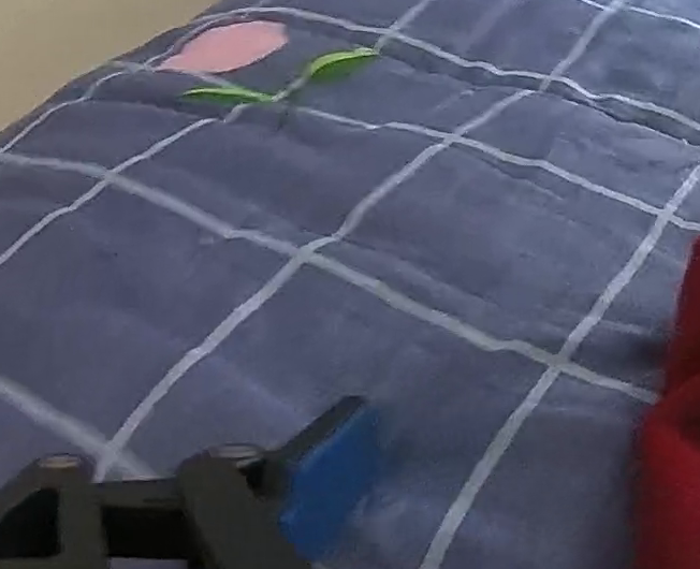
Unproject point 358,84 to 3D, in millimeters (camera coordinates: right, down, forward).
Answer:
(1, -68, 267)

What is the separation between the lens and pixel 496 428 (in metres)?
0.163

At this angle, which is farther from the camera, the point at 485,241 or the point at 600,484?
the point at 485,241

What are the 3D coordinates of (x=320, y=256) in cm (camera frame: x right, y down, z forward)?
(-0.8, -0.7, 20.1)

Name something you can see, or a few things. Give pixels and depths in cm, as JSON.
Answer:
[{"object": "blue checked quilt", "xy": [338, 231], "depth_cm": 20.8}]

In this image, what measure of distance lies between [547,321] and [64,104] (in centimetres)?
19.2

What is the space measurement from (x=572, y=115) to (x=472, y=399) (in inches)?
4.84

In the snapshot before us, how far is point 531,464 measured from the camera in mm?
156

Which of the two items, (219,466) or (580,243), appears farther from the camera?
(580,243)

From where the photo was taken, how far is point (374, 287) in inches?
7.59

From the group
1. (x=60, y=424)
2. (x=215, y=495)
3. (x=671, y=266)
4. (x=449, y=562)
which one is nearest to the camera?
(x=215, y=495)

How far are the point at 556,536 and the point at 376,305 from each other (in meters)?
0.070

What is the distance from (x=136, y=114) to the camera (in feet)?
0.840

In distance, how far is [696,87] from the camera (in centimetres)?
26.4

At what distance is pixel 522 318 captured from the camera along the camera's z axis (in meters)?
0.184

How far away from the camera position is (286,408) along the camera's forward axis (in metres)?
0.168

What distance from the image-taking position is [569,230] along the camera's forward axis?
0.207 metres

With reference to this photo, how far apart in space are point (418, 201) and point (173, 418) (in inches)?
3.60
